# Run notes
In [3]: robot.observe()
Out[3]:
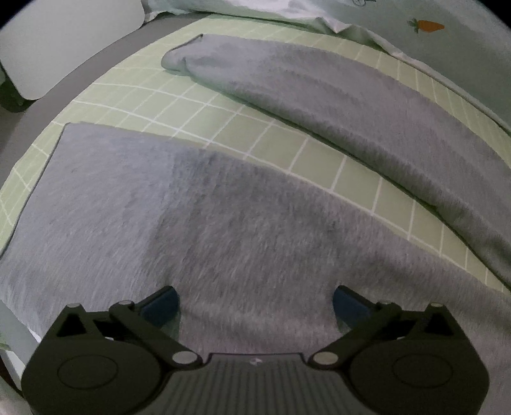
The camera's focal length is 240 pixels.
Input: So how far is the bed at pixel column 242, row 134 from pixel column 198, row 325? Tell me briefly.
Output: Looks like 0.169 m.
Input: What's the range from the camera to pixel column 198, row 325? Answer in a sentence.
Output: The depth is 0.142 m.
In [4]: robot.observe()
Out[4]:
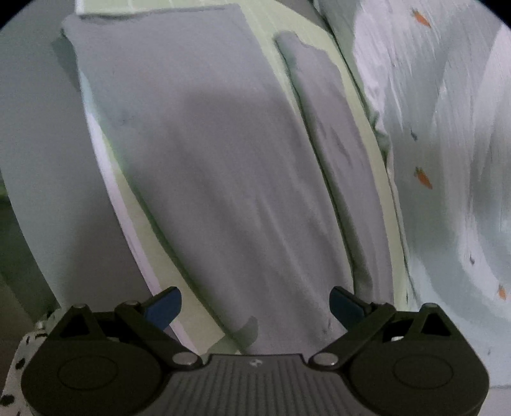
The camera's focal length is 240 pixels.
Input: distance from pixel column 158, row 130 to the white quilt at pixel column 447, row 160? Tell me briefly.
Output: 0.658 m or so.
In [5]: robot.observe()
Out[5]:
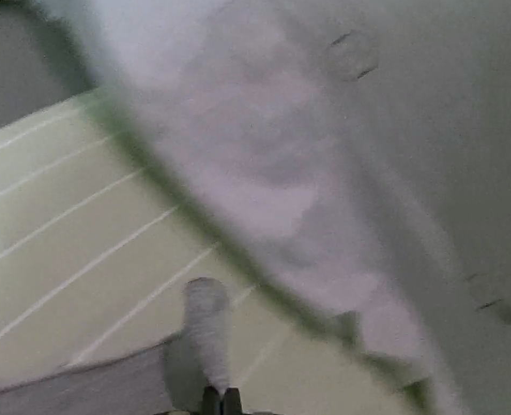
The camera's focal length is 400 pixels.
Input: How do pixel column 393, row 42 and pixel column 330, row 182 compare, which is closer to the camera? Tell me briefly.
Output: Pixel column 393, row 42, it seems.
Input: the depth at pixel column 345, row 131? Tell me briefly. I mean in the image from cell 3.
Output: Somewhere near 0.207 m.
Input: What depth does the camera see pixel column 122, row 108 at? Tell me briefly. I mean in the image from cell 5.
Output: 0.246 m or so.
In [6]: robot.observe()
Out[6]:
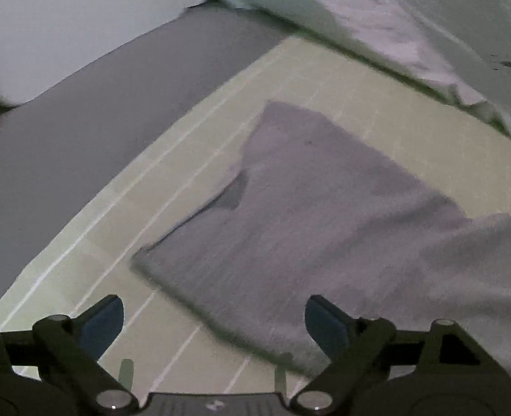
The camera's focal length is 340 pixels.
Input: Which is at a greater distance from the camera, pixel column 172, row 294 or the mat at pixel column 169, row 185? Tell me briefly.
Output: The mat at pixel column 169, row 185, I'd say.
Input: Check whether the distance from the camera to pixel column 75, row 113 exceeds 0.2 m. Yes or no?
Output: Yes
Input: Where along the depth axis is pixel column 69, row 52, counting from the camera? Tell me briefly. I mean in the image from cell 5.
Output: Maybe 0.333 m.
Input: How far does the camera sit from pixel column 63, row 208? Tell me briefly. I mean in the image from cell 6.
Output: Approximately 0.260 m.
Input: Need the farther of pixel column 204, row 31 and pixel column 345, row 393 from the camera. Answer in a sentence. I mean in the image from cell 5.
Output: Pixel column 345, row 393 is the more distant one.
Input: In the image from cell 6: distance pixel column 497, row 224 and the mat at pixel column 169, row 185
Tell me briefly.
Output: Estimated: 0.373 m.
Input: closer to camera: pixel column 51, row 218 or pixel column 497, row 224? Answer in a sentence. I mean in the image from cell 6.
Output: Pixel column 51, row 218 is closer to the camera.
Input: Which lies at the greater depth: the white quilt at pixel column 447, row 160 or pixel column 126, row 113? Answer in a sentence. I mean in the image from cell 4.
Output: The white quilt at pixel column 447, row 160 is the more distant one.
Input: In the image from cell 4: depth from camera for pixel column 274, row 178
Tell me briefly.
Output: 0.253 m from the camera.
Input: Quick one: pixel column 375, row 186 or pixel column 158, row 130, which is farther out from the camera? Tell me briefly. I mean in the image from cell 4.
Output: Looks like pixel column 375, row 186.
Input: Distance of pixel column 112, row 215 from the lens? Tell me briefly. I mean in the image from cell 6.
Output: About 0.265 m from the camera.
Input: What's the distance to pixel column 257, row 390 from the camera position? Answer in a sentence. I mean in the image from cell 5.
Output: I'd say 0.245 m.
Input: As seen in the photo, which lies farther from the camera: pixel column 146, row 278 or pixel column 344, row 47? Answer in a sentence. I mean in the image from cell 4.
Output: That's pixel column 344, row 47.
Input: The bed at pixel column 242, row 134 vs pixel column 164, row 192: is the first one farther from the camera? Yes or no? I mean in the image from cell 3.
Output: Yes
